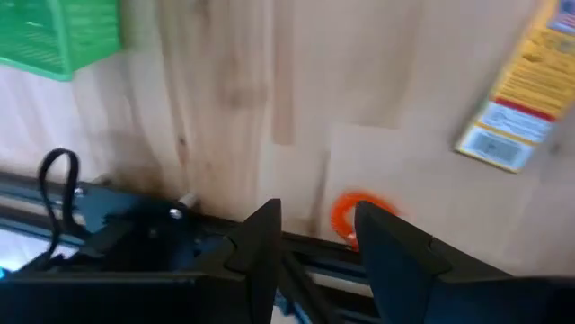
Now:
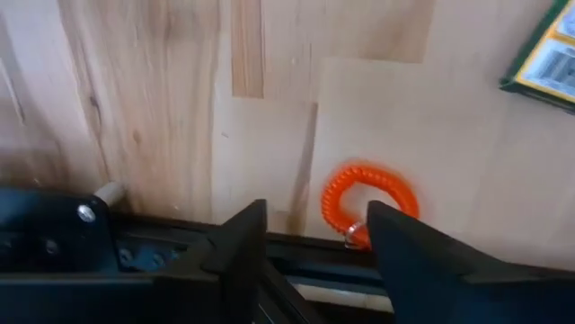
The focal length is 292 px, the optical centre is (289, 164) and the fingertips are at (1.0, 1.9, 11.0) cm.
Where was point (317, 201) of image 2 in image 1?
[327, 215]
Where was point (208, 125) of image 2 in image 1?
[255, 160]
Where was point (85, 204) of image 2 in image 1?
[176, 208]
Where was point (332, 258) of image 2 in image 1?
[337, 256]
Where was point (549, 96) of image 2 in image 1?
[481, 160]
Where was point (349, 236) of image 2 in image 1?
[348, 241]
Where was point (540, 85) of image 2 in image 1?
[472, 153]
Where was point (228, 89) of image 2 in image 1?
[269, 139]
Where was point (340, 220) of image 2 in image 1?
[343, 229]
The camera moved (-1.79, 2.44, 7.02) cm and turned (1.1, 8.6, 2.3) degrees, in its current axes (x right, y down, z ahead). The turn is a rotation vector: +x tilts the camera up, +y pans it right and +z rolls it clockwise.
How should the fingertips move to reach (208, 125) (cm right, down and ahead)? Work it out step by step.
In image 1: (255, 160)
Lens distortion: small
Without the rotation = (255, 160) rotated by (-1.1, -8.6, -2.3) degrees = (209, 168)
Shift in y = 168 - 125 = 43 px
Pixels from centre = 168 - 164 = 4 px
Depth = (focal length * move down - pixels from centre * move ahead) / shift = (292 * 2.44 - 4 * 7.02) / 43 = (712.48 - 28.08) / 43 = 684.4 / 43 = 15.9 cm
Right of the camera = (x - centre x) * depth / focal length = (208 - 289) * 15.9 / 292 = -4.4 cm
Down from the camera = (y - centre y) * depth / focal length = (125 - 164) * 15.9 / 292 = -2.1 cm
Offset = (right, down, depth) - fingertips = (-4.4, -2.1, 15.9) - (1.0, 1.9, 11.0) = (-5.4, -4.0, 4.9) cm
Would closing now pinch that exact spot? no
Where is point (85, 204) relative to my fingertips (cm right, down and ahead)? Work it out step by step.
In image 1: (176, 208)
Lens distortion: small
Without the rotation = (176, 208) rotated by (-1.1, -8.6, -2.3) degrees = (124, 223)
Shift in x = 124 - 85 = 39 px
Pixels from centre = 124 - 289 = -165 px
Depth = (focal length * move right - pixels from centre * move ahead) / shift = (292 * (-1.79) - (-165) * 7.02) / 39 = (-522.68 - (-1158.3)) / 39 = 635.62 / 39 = 16.3 cm
Right of the camera = (x - centre x) * depth / focal length = (85 - 289) * 16.3 / 292 = -11.4 cm
Down from the camera = (y - centre y) * depth / focal length = (204 - 164) * 16.3 / 292 = 2.2 cm
Offset = (right, down, depth) - fingertips = (-11.4, 2.2, 16.3) - (1.0, 1.9, 11.0) = (-12.4, 0.3, 5.3) cm
Would closing now pinch that exact spot? no
